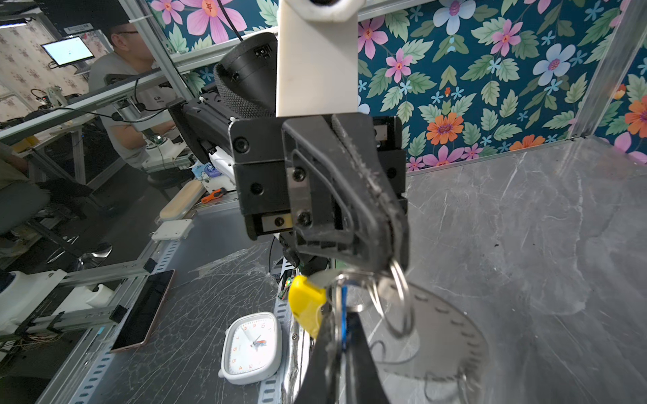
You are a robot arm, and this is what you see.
Input: In this wrist-camera image, is the blue tag farther from the camera than the square white clock or closer to it?
Output: Closer.
Input: Hey, can you tell me whether the square white clock is to the left of the gripper?
Output: Yes.
